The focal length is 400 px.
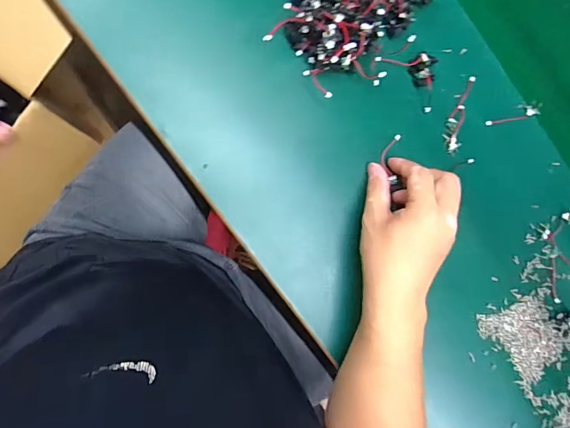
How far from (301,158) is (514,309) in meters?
0.30

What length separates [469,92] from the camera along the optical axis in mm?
459

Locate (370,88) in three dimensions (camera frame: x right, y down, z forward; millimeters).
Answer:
(88, -133, 424)

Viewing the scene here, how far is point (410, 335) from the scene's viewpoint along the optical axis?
0.39 metres

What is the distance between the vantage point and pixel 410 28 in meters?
0.44

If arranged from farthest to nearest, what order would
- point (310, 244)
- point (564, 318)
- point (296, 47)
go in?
point (564, 318)
point (310, 244)
point (296, 47)

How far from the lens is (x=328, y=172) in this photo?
0.44m

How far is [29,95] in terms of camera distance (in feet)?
1.57

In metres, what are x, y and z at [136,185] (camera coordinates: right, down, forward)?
(-0.198, -0.038, 0.515)

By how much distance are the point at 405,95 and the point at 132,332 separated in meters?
0.35

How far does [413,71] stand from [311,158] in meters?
0.14

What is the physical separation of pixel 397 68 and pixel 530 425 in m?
0.44

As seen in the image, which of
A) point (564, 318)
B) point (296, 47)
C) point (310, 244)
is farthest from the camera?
point (564, 318)

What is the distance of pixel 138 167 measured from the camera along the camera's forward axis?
518 mm

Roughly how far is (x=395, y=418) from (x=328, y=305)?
0.12 m

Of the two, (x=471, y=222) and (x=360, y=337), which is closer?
(x=360, y=337)

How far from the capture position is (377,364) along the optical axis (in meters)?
0.40

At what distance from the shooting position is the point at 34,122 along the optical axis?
0.50m

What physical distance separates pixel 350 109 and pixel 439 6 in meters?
0.14

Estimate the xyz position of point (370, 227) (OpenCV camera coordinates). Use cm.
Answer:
(8.3, 1.2, 40.6)

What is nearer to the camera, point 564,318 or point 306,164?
point 306,164

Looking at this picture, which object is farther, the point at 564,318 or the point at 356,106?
the point at 564,318

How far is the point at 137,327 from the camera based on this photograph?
323 millimetres
